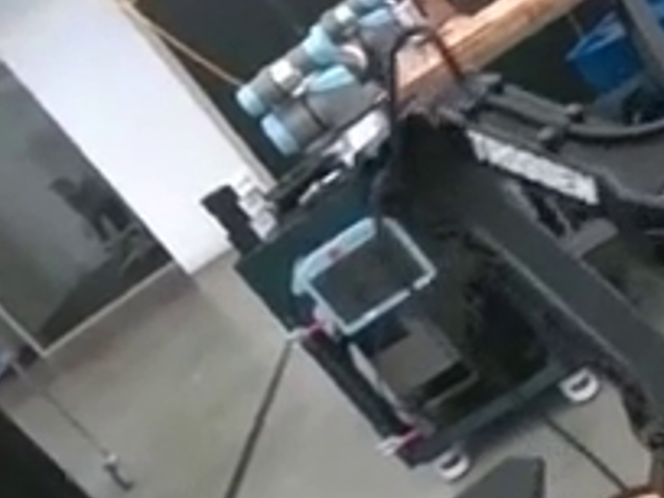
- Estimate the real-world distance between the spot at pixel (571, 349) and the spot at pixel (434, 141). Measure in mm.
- Close to 165 millimeters.
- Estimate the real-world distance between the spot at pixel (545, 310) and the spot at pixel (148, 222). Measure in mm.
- Close to 5216 millimeters.
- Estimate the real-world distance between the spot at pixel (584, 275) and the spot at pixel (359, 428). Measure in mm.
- Close to 3181 millimeters.
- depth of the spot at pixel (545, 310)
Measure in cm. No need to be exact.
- It's about 67 centimeters away.
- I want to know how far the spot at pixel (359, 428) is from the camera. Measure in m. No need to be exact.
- I'd estimate 3.78 meters.
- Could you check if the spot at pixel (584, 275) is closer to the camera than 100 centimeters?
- Yes.
